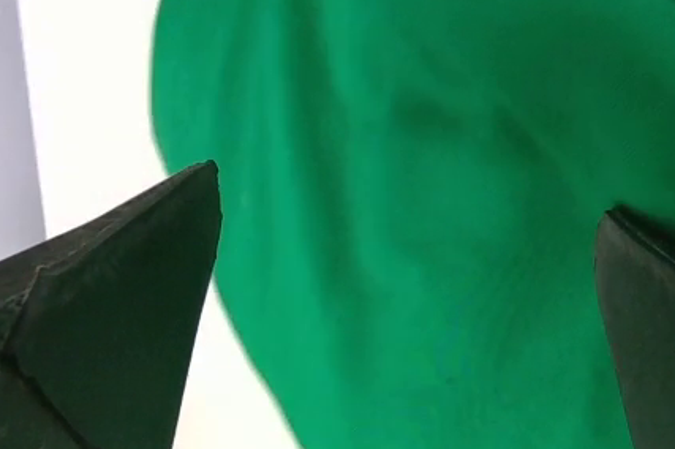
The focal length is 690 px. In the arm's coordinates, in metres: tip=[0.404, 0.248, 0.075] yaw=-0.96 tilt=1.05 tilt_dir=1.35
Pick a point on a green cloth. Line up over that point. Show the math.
Green cloth: at (475, 57)
Where the gripper would land: (486, 198)
Gap right in the picture ≈ 0.002 m
Gap up in the picture ≈ 0.034 m
Picture right, in the arm's axes = (cos(yaw), sin(yaw)) = (cos(-0.96), sin(-0.96)) = (0.574, -0.819)
Picture up, in the arm's axes = (-sin(yaw), cos(yaw)) = (0.819, 0.574)
Move = gap right × picture right + gap up × picture up = 0.002 × (0.574, -0.819) + 0.034 × (0.819, 0.574) = (0.029, 0.018) m
New position = tip + move = (0.404, 0.248) + (0.029, 0.018) = (0.433, 0.266) m
Length of the move = √(0.029² + 0.018²) = 0.034 m
Lined up to begin with (within 0.02 m)? 0.034 ≥ 0.02, so no
